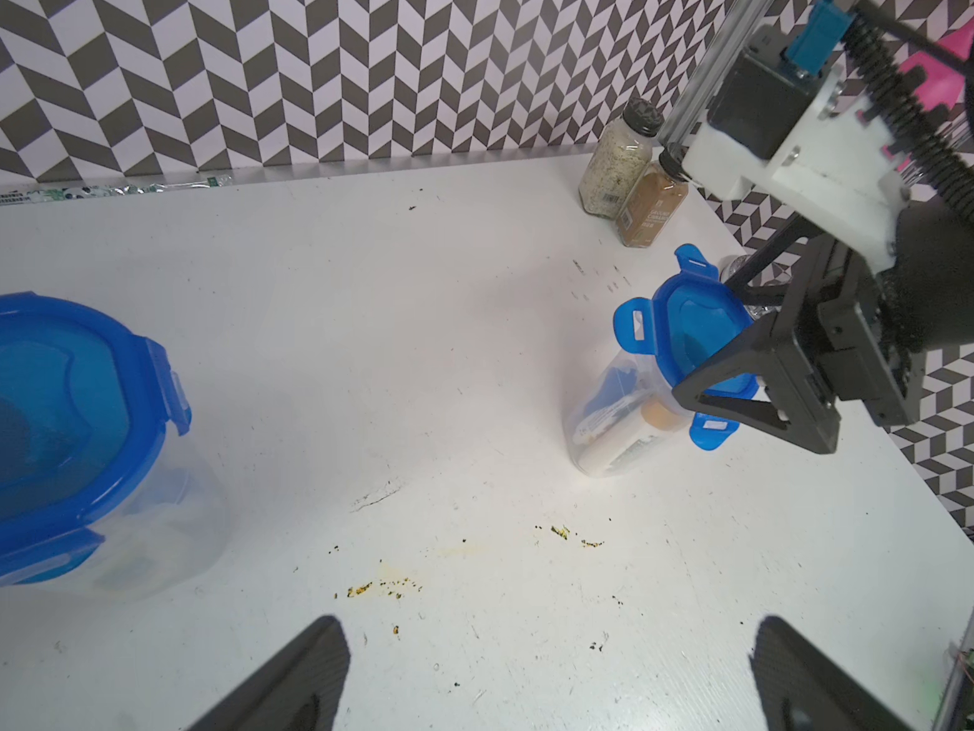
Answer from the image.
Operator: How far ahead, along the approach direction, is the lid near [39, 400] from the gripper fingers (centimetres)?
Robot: 5
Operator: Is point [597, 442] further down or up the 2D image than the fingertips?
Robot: up
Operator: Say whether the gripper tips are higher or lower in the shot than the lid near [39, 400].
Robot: lower
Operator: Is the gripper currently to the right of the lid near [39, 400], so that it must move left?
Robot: yes
